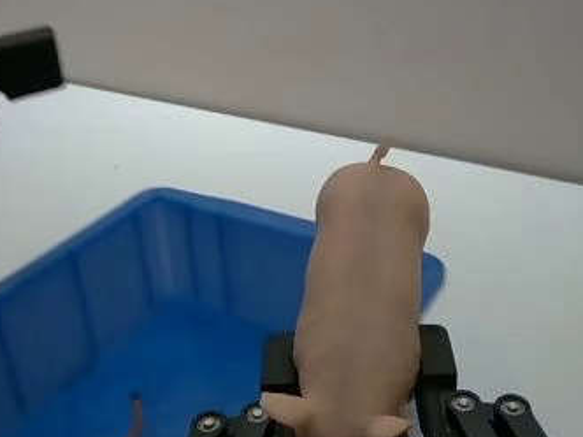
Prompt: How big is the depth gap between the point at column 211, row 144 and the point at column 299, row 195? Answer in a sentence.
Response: Along the viewing axis, the point at column 211, row 144 lies beyond the point at column 299, row 195 by 7.9 cm.

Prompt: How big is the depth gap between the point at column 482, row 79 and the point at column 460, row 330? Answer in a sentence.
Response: Along the viewing axis, the point at column 482, row 79 lies beyond the point at column 460, row 330 by 14.6 cm.

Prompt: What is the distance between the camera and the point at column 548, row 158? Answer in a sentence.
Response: From where the picture was taken, the point at column 548, row 158 is about 53.7 cm away.

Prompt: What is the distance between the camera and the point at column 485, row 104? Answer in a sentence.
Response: From the viewpoint of this photo, the point at column 485, row 104 is 54.2 cm away.

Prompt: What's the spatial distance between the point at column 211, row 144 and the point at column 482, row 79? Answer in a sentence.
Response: Measured in 3D, the distance from the point at column 211, row 144 to the point at column 482, row 79 is 23.4 cm.

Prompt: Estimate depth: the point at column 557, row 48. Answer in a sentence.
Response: The distance from the camera to the point at column 557, row 48 is 49.3 cm.

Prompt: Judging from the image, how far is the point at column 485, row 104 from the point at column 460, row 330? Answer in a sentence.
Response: The direct distance between the point at column 485, row 104 and the point at column 460, row 330 works out to 22.7 cm.

